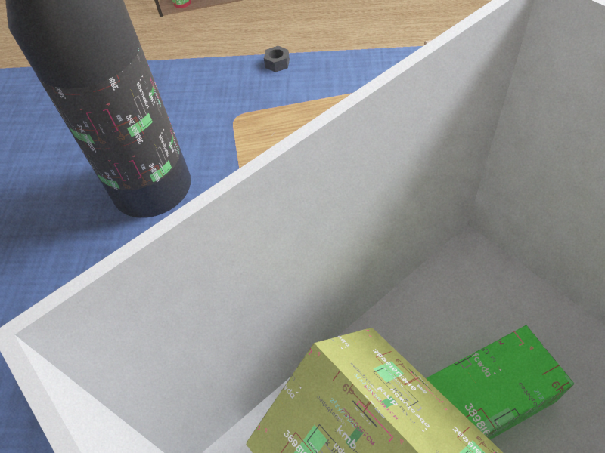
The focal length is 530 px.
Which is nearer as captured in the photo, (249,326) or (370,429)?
(370,429)

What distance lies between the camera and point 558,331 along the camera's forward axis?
0.388m

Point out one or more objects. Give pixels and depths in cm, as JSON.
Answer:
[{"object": "nut", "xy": [276, 59], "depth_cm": 58.1}]

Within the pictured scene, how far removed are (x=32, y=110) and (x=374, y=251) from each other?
44.2 cm

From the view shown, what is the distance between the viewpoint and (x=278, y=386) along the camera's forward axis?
15.01 inches

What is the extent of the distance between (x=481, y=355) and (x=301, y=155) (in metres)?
0.200

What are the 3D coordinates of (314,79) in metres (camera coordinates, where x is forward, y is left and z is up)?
(0.578, -0.014, 0.159)

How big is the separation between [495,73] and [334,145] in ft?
0.420

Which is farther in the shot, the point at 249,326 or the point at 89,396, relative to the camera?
the point at 249,326

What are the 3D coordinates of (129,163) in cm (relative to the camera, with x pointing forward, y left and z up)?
(42.8, 13.9, 5.1)

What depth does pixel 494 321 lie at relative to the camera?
0.397 meters

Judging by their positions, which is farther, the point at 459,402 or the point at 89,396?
the point at 459,402

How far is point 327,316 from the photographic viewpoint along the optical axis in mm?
362

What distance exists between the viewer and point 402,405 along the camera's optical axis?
0.920ft

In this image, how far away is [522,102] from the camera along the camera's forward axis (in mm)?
328

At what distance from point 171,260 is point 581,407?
0.984 ft

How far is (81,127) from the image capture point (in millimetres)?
396

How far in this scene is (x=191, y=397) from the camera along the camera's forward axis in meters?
0.297
